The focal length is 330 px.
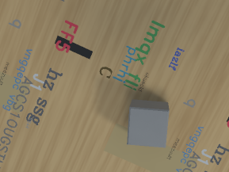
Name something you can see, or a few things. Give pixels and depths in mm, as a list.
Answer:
- cube (147,123): 252 mm

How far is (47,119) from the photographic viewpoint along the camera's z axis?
29.4 centimetres

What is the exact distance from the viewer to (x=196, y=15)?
264 millimetres

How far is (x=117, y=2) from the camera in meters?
0.270

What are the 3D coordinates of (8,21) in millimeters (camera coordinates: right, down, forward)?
(-88, -53, 285)

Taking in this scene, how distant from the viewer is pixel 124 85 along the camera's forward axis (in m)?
0.281

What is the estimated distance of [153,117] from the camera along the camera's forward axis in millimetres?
250

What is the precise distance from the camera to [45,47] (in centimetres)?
28.4

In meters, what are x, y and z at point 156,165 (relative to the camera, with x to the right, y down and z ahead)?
(0.038, 0.072, 0.289)

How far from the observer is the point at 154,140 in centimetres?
25.3

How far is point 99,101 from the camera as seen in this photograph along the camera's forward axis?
28.6 cm
